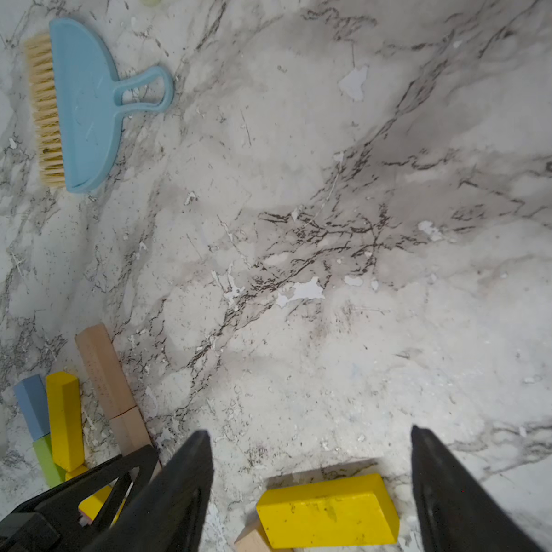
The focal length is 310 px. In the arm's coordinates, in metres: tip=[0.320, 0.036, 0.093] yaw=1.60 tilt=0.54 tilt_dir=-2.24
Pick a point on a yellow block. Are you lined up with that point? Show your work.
Yellow block: at (342, 512)
Spot straight below the gripper: (370, 351)
Gap right in the image ≈ -0.011 m
Gap up in the image ≈ -0.091 m
Image right, in the arm's axes = (cos(yaw), sin(yaw)) = (cos(1.60), sin(1.60)) = (-0.029, 1.000)
Image up, in the arm's axes = (-sin(yaw), cos(yaw)) = (-1.000, -0.029)
Move = gap right × image right + gap up × image up = -0.011 × (-0.029, 1.000) + (-0.091) × (-1.000, -0.029) = (0.091, -0.008) m
New position = tip + move = (0.320, 0.036) + (0.091, -0.008) = (0.411, 0.028) m
Distance to move = √(0.091² + (-0.008)²) = 0.091 m
Lined up (within 0.02 m)? 0.091 ≥ 0.02, so no
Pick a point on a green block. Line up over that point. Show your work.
Green block: at (44, 449)
Spot straight below the gripper: (370, 351)
Gap right in the image ≈ -0.338 m
Gap up in the image ≈ -0.153 m
Image right, in the arm's axes = (cos(yaw), sin(yaw)) = (cos(1.60), sin(1.60)) = (-0.029, 1.000)
Image up, in the arm's axes = (-sin(yaw), cos(yaw)) = (-1.000, -0.029)
Move = gap right × image right + gap up × image up = -0.338 × (-0.029, 1.000) + (-0.153) × (-1.000, -0.029) = (0.163, -0.334) m
New position = tip + move = (0.320, 0.036) + (0.163, -0.334) = (0.483, -0.298) m
Distance to move = √(0.163² + (-0.334)²) = 0.372 m
Lined up already (within 0.02 m)? 0.372 ≥ 0.02, so no
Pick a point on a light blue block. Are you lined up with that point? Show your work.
Light blue block: at (29, 388)
Spot straight below the gripper: (370, 351)
Gap right in the image ≈ -0.358 m
Gap up in the image ≈ -0.094 m
Image right, in the arm's axes = (cos(yaw), sin(yaw)) = (cos(1.60), sin(1.60)) = (-0.029, 1.000)
Image up, in the arm's axes = (-sin(yaw), cos(yaw)) = (-1.000, -0.029)
Move = gap right × image right + gap up × image up = -0.358 × (-0.029, 1.000) + (-0.094) × (-1.000, -0.029) = (0.104, -0.355) m
New position = tip + move = (0.320, 0.036) + (0.104, -0.355) = (0.424, -0.319) m
Distance to move = √(0.104² + (-0.355)²) = 0.370 m
Lined up (within 0.02 m)? 0.370 ≥ 0.02, so no
